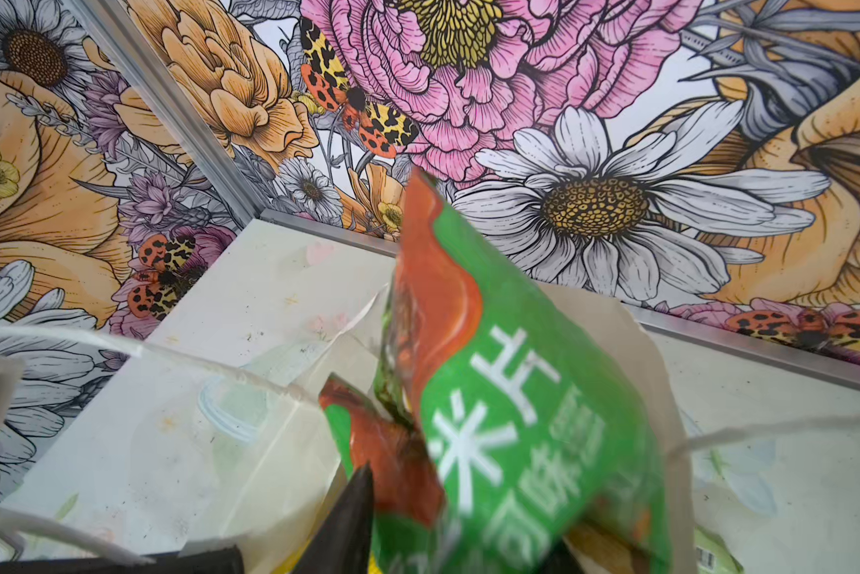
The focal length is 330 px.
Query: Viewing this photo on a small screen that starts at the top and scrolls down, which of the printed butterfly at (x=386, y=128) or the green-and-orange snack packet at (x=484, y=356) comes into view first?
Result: the printed butterfly
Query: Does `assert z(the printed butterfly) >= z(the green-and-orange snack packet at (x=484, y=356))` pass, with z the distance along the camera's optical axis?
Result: yes
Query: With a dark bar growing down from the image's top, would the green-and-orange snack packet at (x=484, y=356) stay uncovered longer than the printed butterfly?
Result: yes
